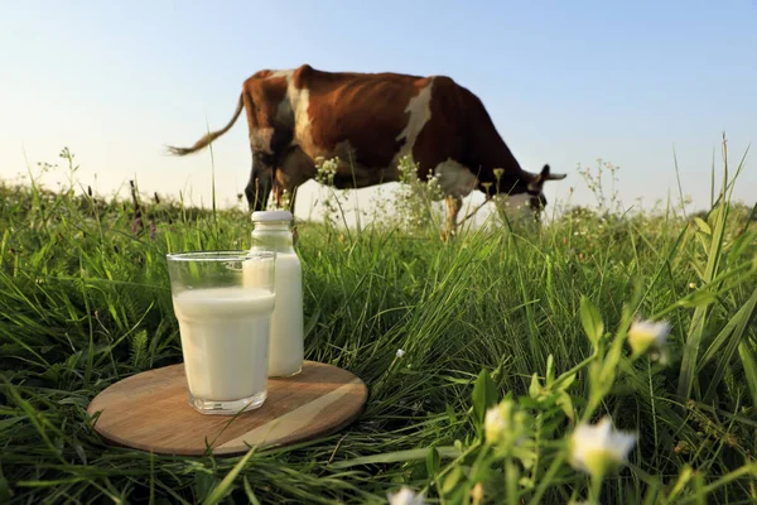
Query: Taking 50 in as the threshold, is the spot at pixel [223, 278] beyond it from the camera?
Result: no
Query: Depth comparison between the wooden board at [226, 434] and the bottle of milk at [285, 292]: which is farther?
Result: the bottle of milk
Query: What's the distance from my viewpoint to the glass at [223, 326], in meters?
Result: 0.546 m
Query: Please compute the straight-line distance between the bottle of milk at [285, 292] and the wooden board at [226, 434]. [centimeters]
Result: 16.5 cm
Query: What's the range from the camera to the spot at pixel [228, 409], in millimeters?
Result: 547 mm
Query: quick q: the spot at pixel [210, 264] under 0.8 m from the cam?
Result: yes
